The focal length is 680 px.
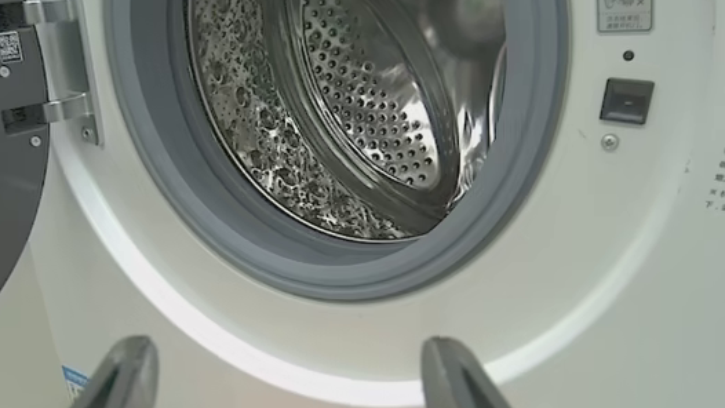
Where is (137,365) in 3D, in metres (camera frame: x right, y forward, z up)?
(-0.032, 0.092, -0.023)

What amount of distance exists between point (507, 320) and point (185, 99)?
306mm

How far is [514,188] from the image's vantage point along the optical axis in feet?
1.285

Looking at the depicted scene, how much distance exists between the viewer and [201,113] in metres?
0.564

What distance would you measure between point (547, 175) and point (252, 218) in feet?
0.767

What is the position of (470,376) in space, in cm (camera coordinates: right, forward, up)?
(1.6, 10.0, -2.5)

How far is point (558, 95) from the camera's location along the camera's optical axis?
1.229 ft

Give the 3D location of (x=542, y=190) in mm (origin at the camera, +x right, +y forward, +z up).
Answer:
(95, 389, 5)

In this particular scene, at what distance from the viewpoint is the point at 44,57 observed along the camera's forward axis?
1.653 feet

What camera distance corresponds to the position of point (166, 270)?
1.745ft

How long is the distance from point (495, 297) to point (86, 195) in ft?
1.087

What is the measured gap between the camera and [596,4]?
35.4 centimetres

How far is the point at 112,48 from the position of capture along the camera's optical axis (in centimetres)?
49.7

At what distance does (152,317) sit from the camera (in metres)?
0.530

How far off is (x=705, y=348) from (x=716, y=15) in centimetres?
15.5

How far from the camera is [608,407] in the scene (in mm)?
387

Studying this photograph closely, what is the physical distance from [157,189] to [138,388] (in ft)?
1.470
